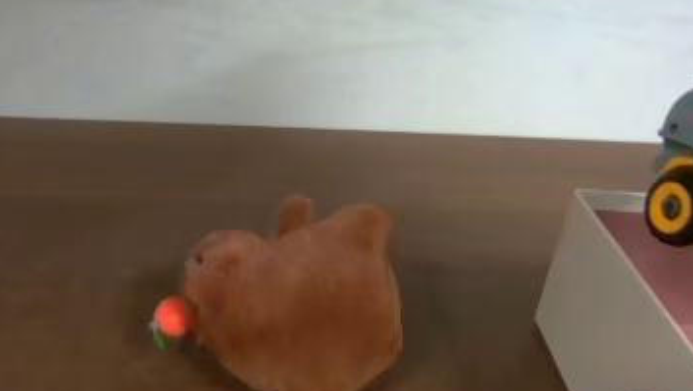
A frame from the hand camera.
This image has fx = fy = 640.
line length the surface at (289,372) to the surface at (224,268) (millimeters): 59
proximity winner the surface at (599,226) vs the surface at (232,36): surface at (599,226)
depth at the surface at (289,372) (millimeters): 298
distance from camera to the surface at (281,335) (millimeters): 296
